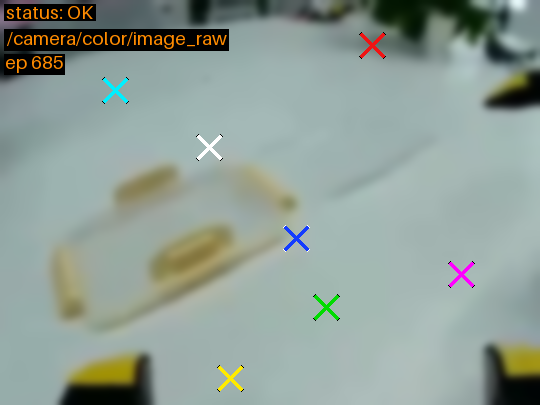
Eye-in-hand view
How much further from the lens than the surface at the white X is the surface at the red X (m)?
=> ~0.407m
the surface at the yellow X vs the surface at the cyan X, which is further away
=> the surface at the cyan X
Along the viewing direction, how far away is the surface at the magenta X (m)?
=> ~0.223m
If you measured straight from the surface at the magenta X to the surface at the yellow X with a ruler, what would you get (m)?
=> ~0.177m
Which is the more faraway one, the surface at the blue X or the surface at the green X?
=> the surface at the blue X
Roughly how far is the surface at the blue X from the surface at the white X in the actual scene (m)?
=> ~0.165m
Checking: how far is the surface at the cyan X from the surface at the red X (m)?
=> ~0.616m
